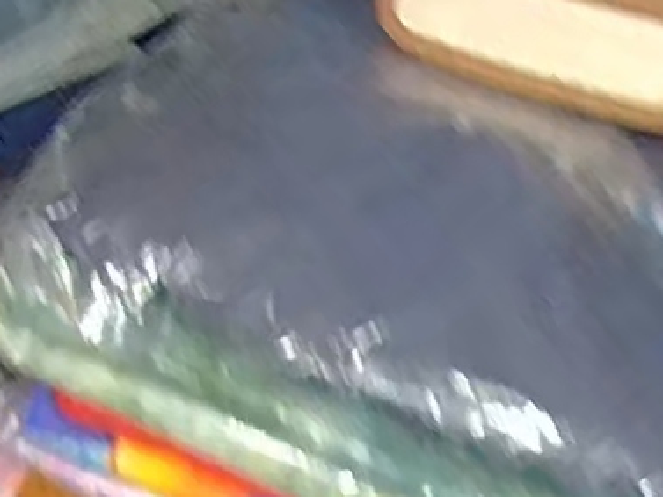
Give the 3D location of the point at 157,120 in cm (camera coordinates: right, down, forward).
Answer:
(-9.2, -6.8, 62.0)

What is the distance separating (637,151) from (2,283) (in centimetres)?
32.1

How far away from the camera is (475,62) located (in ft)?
2.088

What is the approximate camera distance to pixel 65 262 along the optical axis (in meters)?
0.541

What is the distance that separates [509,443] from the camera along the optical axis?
1.593ft

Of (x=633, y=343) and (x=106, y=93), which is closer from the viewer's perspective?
(x=633, y=343)

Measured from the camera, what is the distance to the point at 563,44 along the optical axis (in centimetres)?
62.4

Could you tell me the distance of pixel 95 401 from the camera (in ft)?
1.929

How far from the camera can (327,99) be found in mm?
610

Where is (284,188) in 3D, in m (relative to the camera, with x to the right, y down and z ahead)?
(-0.023, -0.028, 0.560)

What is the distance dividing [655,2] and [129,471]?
352 millimetres

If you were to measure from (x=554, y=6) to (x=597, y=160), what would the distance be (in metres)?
0.090

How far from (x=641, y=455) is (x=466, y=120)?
19.7cm

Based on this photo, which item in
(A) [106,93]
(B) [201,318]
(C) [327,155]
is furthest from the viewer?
(A) [106,93]

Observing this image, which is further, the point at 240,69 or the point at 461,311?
the point at 240,69

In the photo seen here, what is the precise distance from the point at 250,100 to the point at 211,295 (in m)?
0.135

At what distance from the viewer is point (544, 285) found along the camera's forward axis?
52.7cm

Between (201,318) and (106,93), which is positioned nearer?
(201,318)

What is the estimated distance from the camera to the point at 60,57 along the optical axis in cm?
65.9

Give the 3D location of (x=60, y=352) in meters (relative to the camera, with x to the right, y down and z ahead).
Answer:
(-0.136, 0.052, 0.592)

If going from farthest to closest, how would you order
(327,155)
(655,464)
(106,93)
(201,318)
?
(106,93) → (327,155) → (201,318) → (655,464)

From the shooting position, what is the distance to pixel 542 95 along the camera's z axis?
610 mm

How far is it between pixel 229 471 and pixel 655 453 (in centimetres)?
20.1
